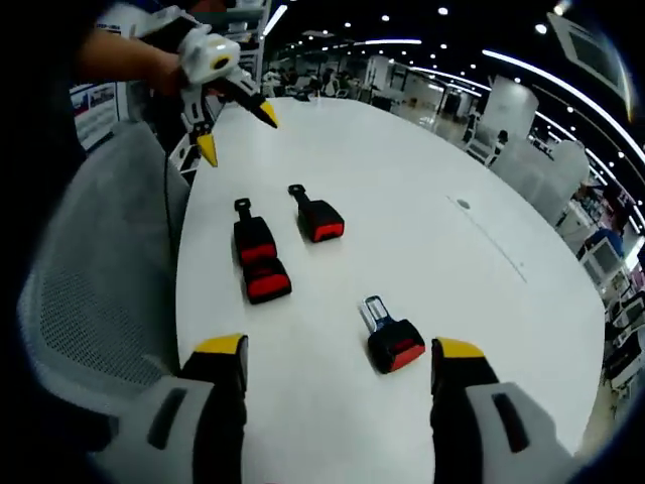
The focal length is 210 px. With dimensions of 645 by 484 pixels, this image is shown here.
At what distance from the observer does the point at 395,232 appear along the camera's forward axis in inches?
13.49

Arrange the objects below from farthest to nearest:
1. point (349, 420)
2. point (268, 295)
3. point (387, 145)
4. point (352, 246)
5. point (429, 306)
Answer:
point (387, 145)
point (352, 246)
point (429, 306)
point (268, 295)
point (349, 420)

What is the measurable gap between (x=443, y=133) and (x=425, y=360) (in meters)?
4.982

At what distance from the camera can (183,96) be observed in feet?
0.594

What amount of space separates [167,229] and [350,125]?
0.822 m

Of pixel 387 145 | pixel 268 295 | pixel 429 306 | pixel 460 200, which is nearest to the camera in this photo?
pixel 268 295

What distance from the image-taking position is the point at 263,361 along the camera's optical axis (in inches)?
7.23

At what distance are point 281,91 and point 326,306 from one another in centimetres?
500.5

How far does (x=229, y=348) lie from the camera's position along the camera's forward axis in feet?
0.282

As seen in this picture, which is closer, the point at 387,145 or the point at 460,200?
the point at 460,200

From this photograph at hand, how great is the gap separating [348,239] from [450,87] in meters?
5.497

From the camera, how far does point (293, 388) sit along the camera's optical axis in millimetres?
169

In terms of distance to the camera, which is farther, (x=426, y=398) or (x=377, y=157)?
(x=377, y=157)

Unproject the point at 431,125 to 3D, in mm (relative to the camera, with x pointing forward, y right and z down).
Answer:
(3894, 2340, -2768)

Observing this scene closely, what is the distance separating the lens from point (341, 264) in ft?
0.927

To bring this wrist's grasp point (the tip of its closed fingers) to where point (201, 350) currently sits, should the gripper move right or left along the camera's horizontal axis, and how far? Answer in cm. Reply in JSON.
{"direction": "left", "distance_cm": 6.6}

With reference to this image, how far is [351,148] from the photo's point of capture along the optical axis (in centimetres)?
59.6

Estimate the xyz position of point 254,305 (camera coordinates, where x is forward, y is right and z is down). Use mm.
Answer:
(226, -85, 66)

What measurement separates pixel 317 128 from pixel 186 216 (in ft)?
2.014

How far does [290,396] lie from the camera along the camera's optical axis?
163 millimetres

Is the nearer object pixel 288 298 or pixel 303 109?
pixel 288 298

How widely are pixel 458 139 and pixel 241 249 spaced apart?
190.92 inches

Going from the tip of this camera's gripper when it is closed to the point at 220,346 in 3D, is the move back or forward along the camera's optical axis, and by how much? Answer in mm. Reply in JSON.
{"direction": "back", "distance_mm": 39}

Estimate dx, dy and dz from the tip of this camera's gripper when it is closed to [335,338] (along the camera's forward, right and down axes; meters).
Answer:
(0.086, 0.002, 0.035)

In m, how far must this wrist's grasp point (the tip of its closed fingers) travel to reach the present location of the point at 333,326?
0.099

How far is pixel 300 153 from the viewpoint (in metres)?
0.527

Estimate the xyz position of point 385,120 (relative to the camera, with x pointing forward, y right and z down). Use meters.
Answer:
(1.049, 0.324, -0.730)
